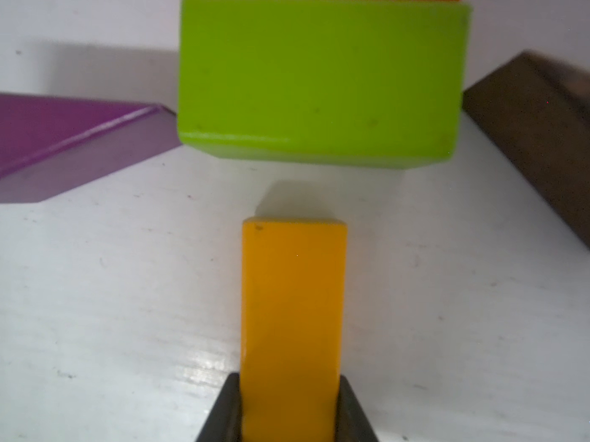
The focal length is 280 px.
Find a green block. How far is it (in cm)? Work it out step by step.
Position in the image: (313, 79)
Edges: (180, 73), (461, 86)
Size in the image = sqrt((461 - 180)^2 + (86 - 73)^2) = 281 px
True size ≈ 5.9 cm
Distance = focal length * true size / size in the image = 280 * 5.9 / 281 = 5.9 cm
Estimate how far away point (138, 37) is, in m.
0.086
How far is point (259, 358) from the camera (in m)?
0.079
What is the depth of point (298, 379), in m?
0.080
